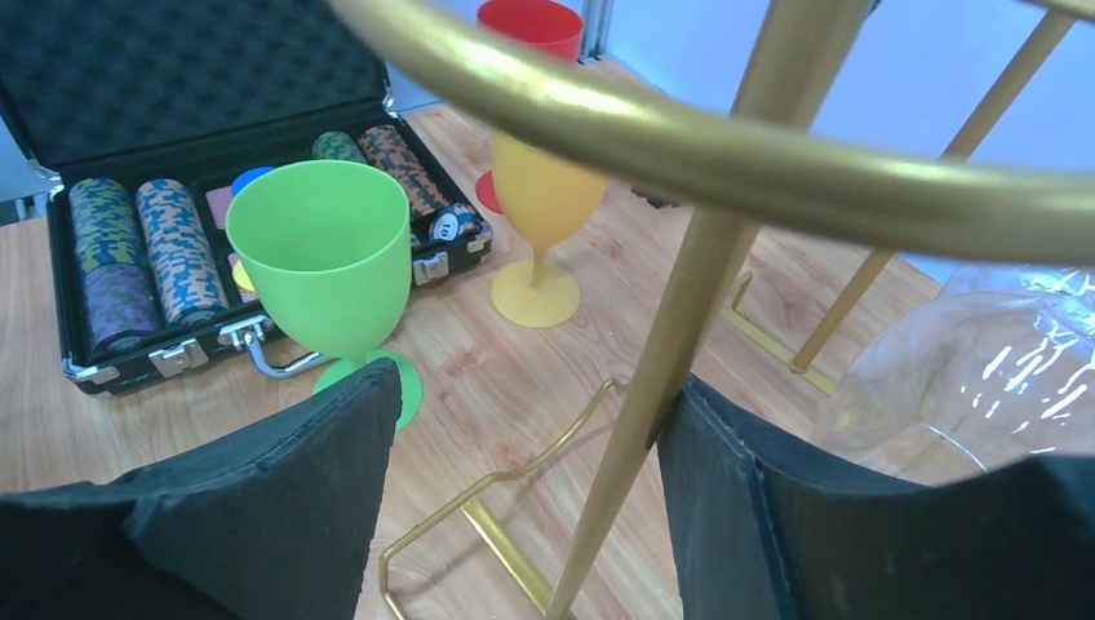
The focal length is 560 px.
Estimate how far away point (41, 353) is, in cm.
38.3
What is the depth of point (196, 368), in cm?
38.7
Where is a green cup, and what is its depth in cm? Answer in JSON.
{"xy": [317, 229], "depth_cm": 30.3}
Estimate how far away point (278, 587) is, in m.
0.085
